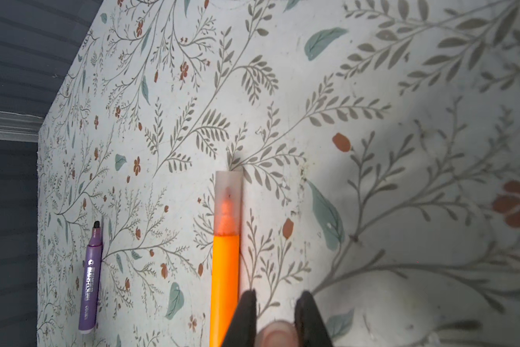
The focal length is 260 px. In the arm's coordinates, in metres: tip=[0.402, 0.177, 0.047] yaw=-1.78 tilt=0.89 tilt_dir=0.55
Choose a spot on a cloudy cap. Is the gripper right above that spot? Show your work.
Cloudy cap: at (229, 196)
Going straight down, the gripper lands at: (323, 282)
Gap right in the image ≈ -0.054 m
Gap up in the image ≈ 0.037 m
Image right, in the arm's axes = (cos(yaw), sin(yaw)) = (cos(-1.78), sin(-1.78)) = (-0.208, -0.978)
Image up, in the arm's axes = (-sin(yaw), cos(yaw)) = (0.978, -0.208)
Move = gap right × image right + gap up × image up = -0.054 × (-0.208, -0.978) + 0.037 × (0.978, -0.208) = (0.047, 0.045) m
New position = tip + move = (0.402, 0.177) + (0.047, 0.045) = (0.449, 0.222) m
Length of the move = √(0.047² + 0.045²) = 0.065 m
Lined up (within 0.02 m)? 0.065 ≥ 0.02, so no
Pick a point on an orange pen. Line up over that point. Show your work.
Orange pen: at (226, 273)
Going straight down, the gripper lands at: (323, 282)
Gap right in the image ≈ -0.058 m
Gap up in the image ≈ -0.003 m
Image right, in the arm's axes = (cos(yaw), sin(yaw)) = (cos(-1.78), sin(-1.78)) = (-0.208, -0.978)
Image up, in the arm's axes = (-sin(yaw), cos(yaw)) = (0.978, -0.208)
Move = gap right × image right + gap up × image up = -0.058 × (-0.208, -0.978) + (-0.003) × (0.978, -0.208) = (0.009, 0.057) m
New position = tip + move = (0.402, 0.177) + (0.009, 0.057) = (0.411, 0.234) m
Length of the move = √(0.009² + 0.057²) = 0.058 m
Lined up already (within 0.02 m)? 0.058 ≥ 0.02, so no
